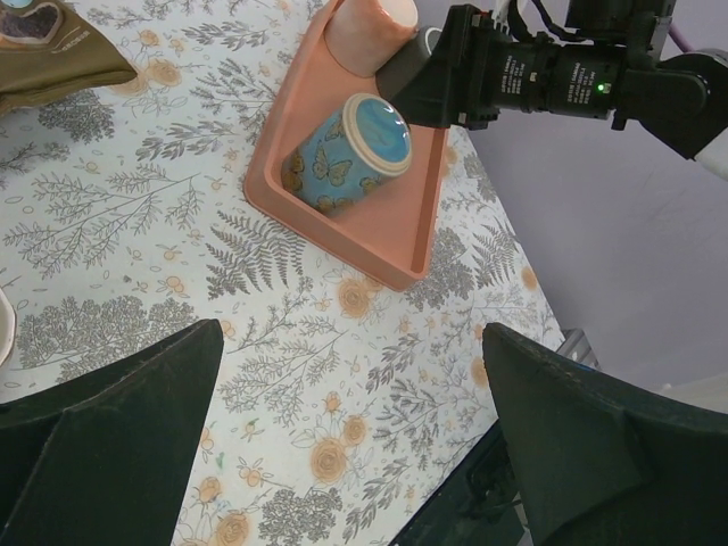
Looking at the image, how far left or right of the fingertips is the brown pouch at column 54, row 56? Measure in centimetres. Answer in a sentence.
Taken left-right from the claw, the brown pouch at column 54, row 56 is located 21.0cm to the left.
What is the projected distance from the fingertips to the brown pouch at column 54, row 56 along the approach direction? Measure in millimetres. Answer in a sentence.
Projected onto the approach axis, the distance from the fingertips to the brown pouch at column 54, row 56 comes to 231mm.
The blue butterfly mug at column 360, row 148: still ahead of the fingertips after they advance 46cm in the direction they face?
Nope.
